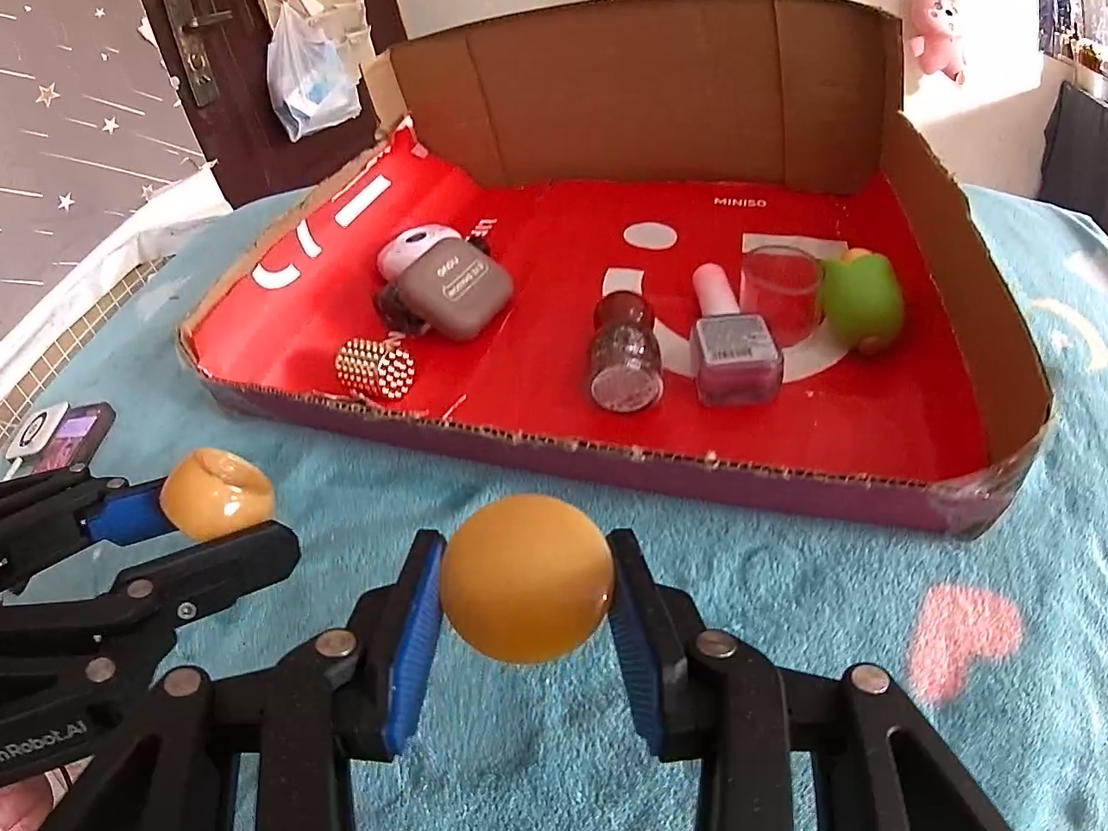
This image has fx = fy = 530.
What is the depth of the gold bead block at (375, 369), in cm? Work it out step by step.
True size ≈ 3.8 cm
Edge pixels: (335, 368), (415, 371)
Apparent size = √((415 - 335)² + (371 - 368)²) = 80 px
Distance from the camera = focal length · true size / apparent size = 530 · 3.8 / 80 = 25.2 cm
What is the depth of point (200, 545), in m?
0.12
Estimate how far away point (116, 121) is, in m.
0.54
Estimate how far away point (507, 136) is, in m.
0.36
